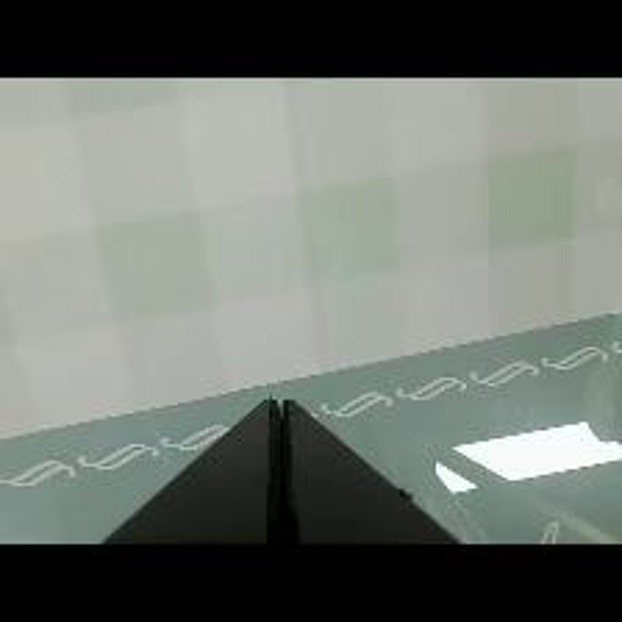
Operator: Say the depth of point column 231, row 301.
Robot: Somewhere near 10.7 in.
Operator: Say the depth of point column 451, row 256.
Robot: Somewhere near 11.1 in.
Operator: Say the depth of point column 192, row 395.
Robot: Somewhere near 11.1 in.
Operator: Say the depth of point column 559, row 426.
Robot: Somewhere near 12.7 in.
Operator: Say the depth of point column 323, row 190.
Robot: Somewhere near 10.3 in.
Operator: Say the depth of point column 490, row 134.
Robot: Somewhere near 10.5 in.
